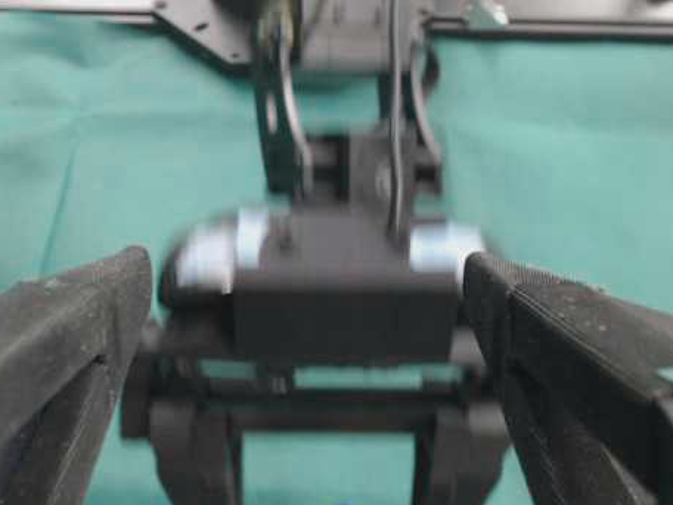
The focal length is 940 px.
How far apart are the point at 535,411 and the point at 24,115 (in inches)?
21.38

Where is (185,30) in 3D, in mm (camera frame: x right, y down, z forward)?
(-105, -155, 647)

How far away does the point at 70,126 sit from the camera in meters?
0.611

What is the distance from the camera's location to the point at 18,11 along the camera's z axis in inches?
26.28

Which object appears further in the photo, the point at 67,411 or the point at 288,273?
the point at 288,273

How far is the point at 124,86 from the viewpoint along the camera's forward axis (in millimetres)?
637

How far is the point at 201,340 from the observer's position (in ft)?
0.799

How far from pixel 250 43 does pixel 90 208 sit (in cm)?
16.4

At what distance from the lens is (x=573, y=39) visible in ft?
2.256

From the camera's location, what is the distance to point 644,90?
26.04 inches

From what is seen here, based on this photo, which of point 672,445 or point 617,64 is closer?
point 672,445

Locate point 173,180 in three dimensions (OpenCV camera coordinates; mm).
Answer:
(-102, -45, 585)

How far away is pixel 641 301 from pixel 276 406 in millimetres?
338

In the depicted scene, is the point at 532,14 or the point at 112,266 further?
the point at 532,14

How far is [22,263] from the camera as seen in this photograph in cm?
53.8

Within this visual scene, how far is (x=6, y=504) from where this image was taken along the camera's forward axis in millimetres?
125

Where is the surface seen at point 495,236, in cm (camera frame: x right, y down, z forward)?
(9.5, -0.9, 56.9)

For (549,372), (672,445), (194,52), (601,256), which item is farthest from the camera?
(194,52)

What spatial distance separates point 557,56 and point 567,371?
59.0 cm

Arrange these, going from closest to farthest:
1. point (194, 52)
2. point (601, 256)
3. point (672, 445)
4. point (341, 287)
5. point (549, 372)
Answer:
point (672, 445)
point (549, 372)
point (341, 287)
point (601, 256)
point (194, 52)

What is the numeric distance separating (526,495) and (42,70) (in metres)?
0.423

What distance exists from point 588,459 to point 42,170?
20.06 inches

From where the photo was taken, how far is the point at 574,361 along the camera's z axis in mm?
120
